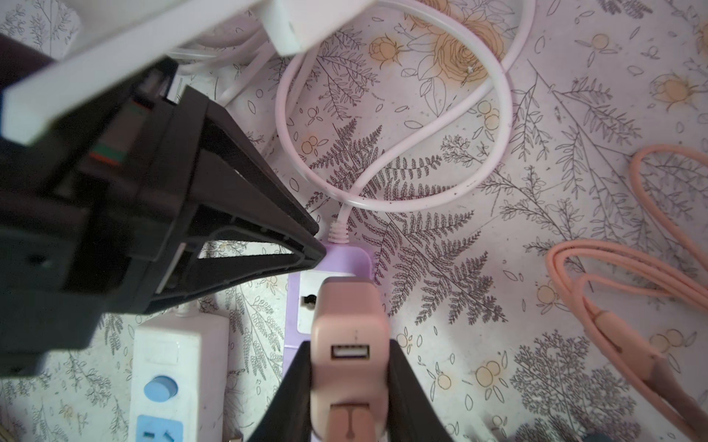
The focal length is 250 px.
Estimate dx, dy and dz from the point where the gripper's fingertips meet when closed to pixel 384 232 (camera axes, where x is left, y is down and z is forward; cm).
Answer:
(-2.5, -4.0, 7.4)

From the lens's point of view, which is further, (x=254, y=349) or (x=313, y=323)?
(x=254, y=349)

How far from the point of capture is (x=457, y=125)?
0.17 meters

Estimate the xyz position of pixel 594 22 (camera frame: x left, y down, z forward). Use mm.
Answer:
(-153, -113, 155)

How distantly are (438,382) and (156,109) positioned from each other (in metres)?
0.19

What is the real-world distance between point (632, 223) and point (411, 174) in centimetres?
13.0

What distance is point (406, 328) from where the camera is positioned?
0.16m

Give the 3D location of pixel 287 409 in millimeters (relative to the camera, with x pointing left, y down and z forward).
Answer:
(15, 44, 60)

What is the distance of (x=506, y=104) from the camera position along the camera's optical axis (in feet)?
0.49

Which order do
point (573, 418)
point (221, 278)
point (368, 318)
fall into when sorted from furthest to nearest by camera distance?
point (573, 418), point (221, 278), point (368, 318)

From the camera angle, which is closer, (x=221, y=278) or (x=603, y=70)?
(x=221, y=278)

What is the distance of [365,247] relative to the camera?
0.557 ft

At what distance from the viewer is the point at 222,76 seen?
7.67 inches

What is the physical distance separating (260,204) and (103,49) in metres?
0.06

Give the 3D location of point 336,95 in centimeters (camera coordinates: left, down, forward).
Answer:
(1.0, -8.1, 17.9)

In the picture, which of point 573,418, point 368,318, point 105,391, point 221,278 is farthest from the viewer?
point 105,391

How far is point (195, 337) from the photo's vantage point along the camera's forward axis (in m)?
0.15

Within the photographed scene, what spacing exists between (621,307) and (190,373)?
0.26m

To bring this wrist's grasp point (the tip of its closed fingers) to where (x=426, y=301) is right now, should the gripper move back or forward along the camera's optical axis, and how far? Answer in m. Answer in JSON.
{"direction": "forward", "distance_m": 0.067}

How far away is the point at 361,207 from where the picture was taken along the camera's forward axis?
0.15 metres

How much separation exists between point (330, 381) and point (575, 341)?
0.16 meters

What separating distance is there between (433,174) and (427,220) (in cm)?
2.9

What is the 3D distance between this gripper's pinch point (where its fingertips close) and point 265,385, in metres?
0.12

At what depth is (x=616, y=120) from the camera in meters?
0.15

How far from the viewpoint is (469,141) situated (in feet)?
0.53

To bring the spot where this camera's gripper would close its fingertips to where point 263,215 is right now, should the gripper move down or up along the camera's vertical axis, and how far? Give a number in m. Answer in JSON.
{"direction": "up", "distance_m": 0.051}

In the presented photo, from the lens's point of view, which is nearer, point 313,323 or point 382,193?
point 313,323
